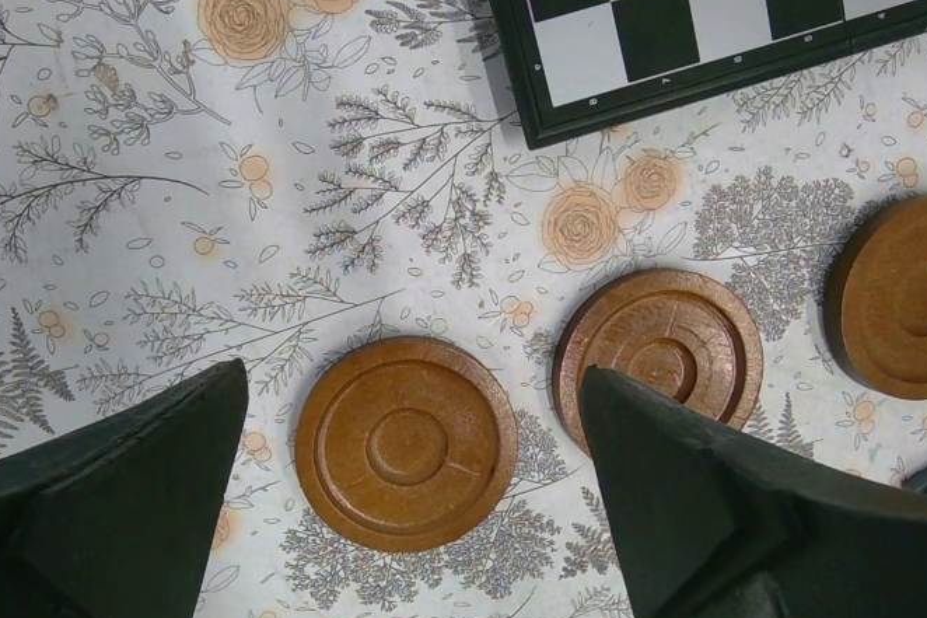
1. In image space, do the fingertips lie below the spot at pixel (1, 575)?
No.
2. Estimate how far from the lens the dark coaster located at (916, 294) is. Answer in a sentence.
The distance between the lens and the dark coaster located at (916, 294) is 31.7 centimetres.
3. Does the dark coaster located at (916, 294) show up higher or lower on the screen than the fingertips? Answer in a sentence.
The dark coaster located at (916, 294) is higher in the photo.
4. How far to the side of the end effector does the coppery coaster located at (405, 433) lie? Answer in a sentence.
The TCP must translate sideways to align with the coppery coaster located at (405, 433), by 0.7 centimetres to the left.
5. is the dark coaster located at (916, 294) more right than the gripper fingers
Yes
